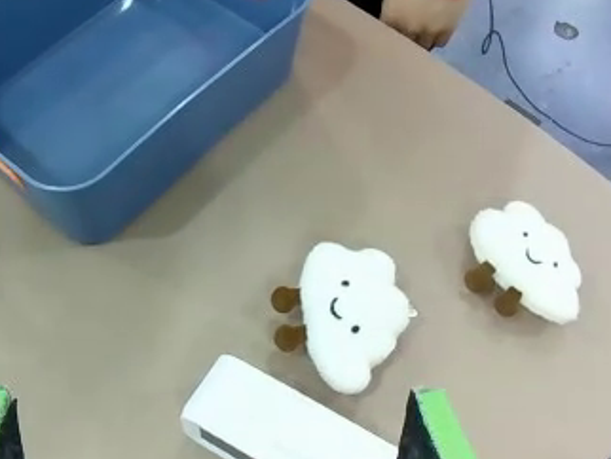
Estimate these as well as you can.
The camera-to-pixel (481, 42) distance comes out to 187.9 cm.
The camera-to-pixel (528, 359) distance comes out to 50.1 cm.
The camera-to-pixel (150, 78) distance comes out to 58.2 cm.
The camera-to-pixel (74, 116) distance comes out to 55.2 cm.
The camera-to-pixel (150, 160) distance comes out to 47.2 cm.
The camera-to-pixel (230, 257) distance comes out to 51.5 cm.
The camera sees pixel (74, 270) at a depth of 49.6 cm.
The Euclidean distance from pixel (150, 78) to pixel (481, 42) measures 149.8 cm.
